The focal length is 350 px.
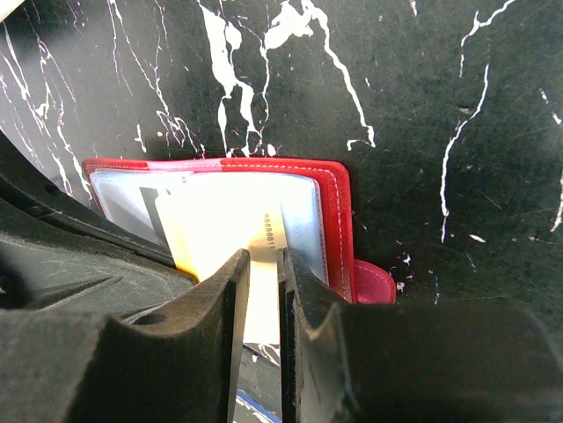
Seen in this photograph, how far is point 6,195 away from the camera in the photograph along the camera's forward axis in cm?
14.3

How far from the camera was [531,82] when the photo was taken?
81 mm

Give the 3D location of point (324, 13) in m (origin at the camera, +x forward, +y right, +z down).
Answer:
(0.102, 0.012, -0.060)

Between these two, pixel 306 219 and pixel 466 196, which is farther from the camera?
pixel 306 219

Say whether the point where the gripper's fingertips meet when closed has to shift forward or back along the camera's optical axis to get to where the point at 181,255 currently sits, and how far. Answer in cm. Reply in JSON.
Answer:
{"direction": "forward", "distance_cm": 1.9}

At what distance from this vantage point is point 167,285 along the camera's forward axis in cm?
16.0

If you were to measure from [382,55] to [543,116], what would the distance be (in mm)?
44

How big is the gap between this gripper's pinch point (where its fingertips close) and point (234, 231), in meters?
0.017

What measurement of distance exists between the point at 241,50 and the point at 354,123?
5.0 cm

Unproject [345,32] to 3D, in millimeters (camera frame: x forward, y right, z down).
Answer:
(101, 19, -53)

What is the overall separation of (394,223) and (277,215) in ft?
0.151

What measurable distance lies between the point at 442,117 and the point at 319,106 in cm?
4.0

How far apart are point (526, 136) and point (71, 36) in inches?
8.41

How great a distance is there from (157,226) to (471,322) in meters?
0.180

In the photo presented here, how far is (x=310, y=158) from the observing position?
0.129m

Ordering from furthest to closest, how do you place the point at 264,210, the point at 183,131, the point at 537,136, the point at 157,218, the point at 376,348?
the point at 157,218 → the point at 183,131 → the point at 264,210 → the point at 537,136 → the point at 376,348

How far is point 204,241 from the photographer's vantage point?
164 mm

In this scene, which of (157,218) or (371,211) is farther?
(157,218)

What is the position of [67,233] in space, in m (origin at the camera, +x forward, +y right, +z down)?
(0.146, -0.092, 0.008)

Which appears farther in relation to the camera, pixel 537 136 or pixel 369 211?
pixel 369 211

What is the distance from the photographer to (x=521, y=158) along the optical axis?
0.089 m

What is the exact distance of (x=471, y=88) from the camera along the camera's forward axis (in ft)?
0.291

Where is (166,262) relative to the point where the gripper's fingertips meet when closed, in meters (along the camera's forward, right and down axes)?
(0.016, -0.047, 0.006)

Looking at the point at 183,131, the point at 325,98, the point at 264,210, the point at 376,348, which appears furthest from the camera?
the point at 183,131

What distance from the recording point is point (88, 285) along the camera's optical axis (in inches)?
6.00

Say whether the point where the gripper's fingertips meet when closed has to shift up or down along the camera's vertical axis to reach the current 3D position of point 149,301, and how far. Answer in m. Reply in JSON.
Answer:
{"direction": "down", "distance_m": 0.024}

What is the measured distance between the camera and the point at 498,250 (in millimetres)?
104
